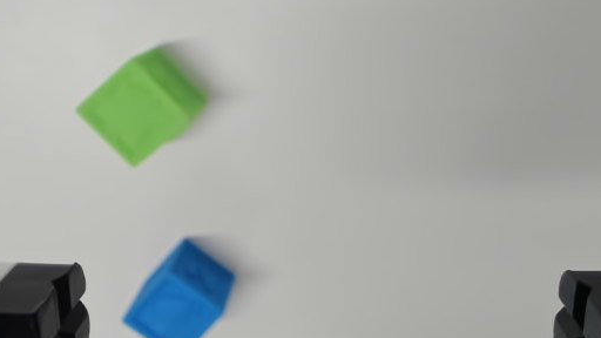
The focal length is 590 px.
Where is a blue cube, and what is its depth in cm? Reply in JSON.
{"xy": [179, 298], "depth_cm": 43.3}
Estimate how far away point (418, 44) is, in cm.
43.5
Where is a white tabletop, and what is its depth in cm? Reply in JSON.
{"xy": [456, 76], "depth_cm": 44.1}
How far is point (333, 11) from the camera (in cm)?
42.9
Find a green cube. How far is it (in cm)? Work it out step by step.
Pixel: (142, 107)
Edge pixels: (107, 141), (187, 67)
Size in the image = √((187 − 107)² + (141 − 67)²) = 109 px
True size ≈ 8.0 cm
Distance from the camera = focal length × true size ÷ size in the image = 590 × 8.0 ÷ 109 = 43.3 cm
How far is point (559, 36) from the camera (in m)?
0.433
